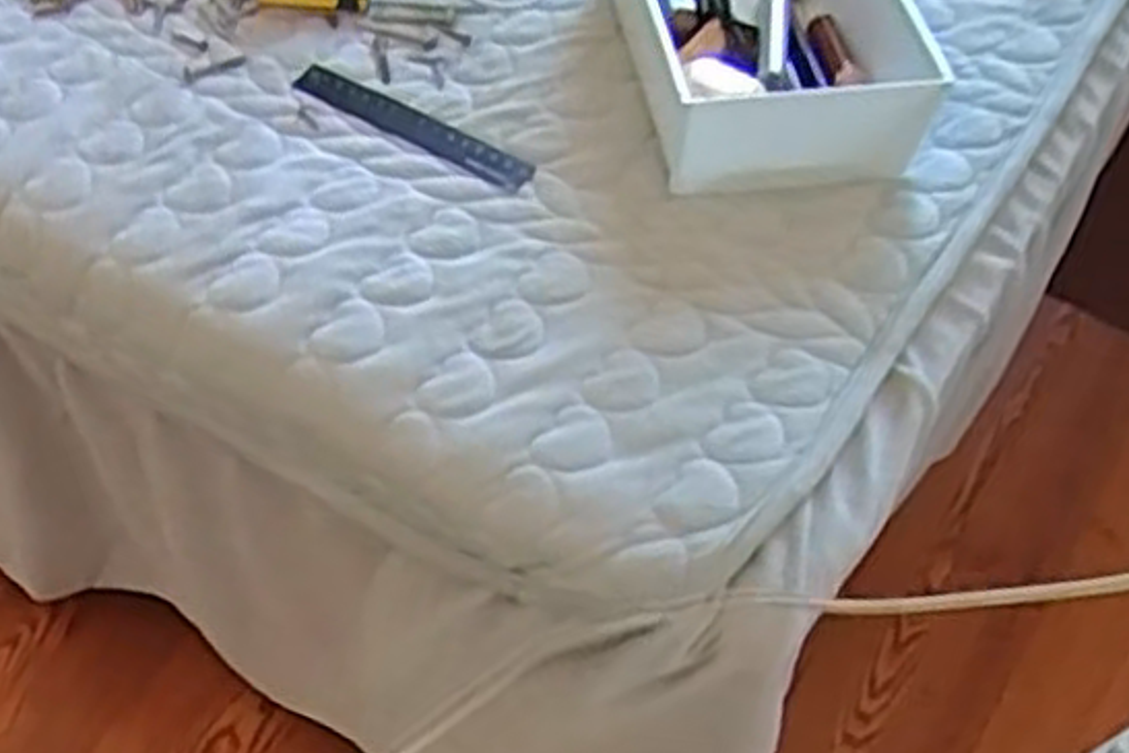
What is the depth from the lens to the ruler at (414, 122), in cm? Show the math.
Edges: (300, 75), (528, 185)
Physical size across the view ≈ 14.6 cm
Size in the image = √((528 - 300)² + (185 - 75)²) = 253 px
Focal length ≈ 1300 px
Depth = focal length × physical size / size in the image = 1300 × 14.6 / 253 = 75.0 cm
